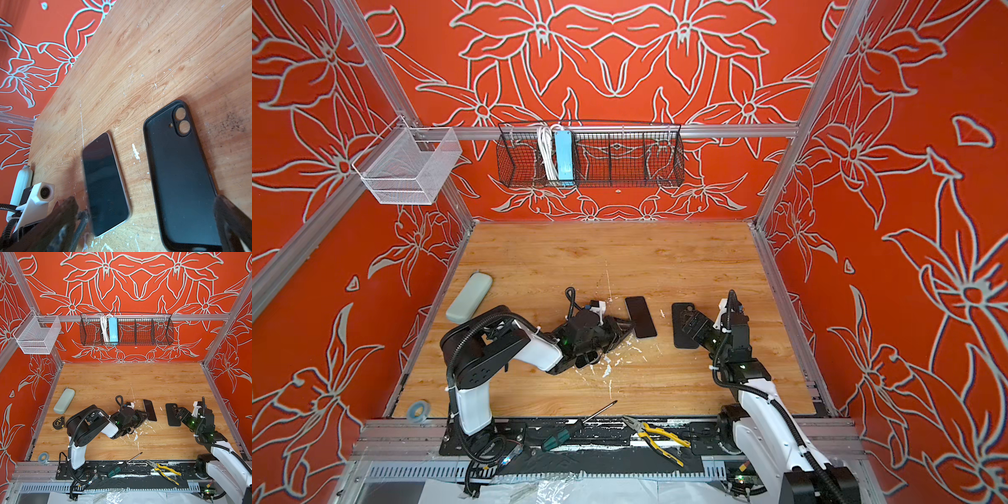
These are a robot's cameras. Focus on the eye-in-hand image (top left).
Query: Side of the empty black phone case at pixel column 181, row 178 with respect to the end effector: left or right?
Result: The empty black phone case at pixel column 181, row 178? right.
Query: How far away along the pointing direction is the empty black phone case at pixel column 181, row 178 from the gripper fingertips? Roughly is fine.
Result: Around 2 inches forward.
